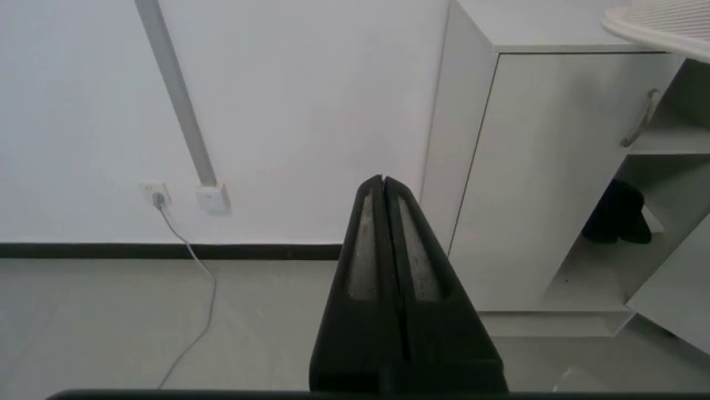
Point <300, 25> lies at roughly 65.7cm from the camera.
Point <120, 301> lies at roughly 99.1cm from the camera.
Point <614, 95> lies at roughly 46.6cm from the camera.
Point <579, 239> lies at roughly 95.3cm from the camera.
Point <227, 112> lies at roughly 77.1cm from the camera.
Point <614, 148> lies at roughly 52.4cm from the camera.
